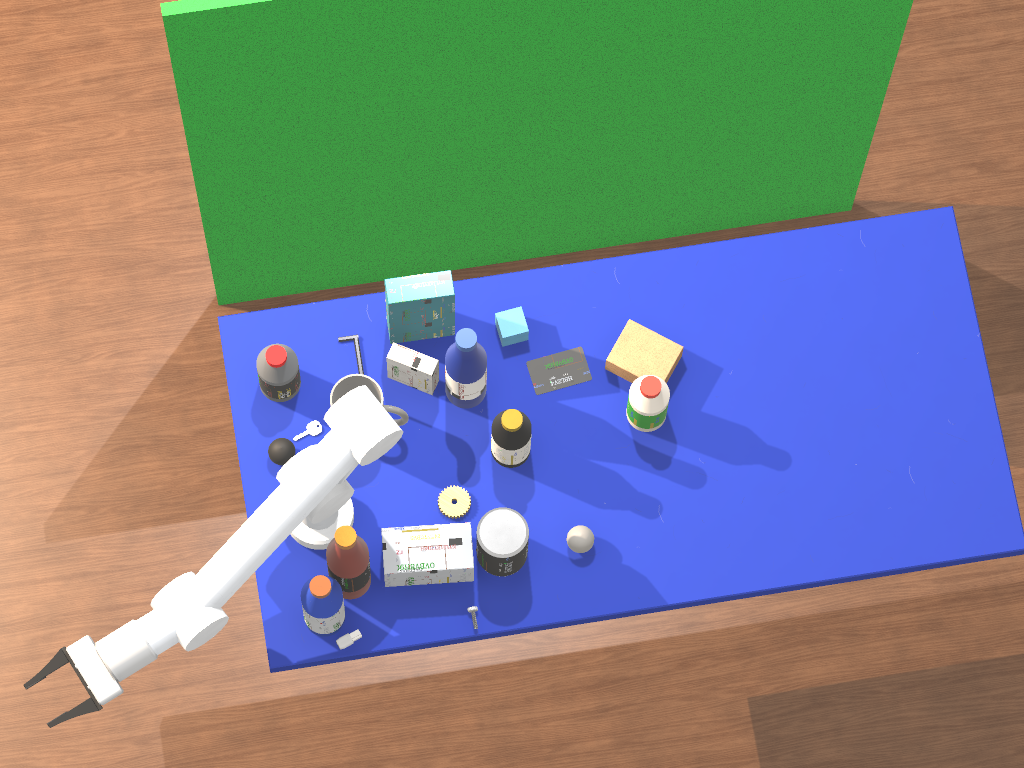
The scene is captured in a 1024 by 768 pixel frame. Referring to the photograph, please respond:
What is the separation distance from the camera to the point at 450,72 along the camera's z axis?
17.562 ft

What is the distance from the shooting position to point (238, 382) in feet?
16.950

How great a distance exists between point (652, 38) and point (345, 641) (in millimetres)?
1048

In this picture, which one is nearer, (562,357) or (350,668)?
(562,357)

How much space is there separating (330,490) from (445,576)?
0.260 metres

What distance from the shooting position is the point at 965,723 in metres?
5.952

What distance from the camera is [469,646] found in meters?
5.981

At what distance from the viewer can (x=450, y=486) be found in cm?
511.2

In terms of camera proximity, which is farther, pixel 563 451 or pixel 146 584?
pixel 146 584

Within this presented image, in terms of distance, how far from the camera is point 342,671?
596.4cm

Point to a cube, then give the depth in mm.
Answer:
[511,326], 5157 mm

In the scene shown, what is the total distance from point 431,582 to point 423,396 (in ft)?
0.930

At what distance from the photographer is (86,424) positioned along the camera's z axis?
6093 mm

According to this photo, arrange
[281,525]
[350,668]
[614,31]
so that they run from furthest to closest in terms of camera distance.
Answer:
[350,668] > [614,31] > [281,525]

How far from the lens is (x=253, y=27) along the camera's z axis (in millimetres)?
5078

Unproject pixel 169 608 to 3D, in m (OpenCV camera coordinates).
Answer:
(-0.475, 0.312, 4.906)

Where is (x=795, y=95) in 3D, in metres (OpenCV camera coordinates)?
(0.455, -0.463, 5.674)

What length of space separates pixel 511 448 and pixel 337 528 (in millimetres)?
275
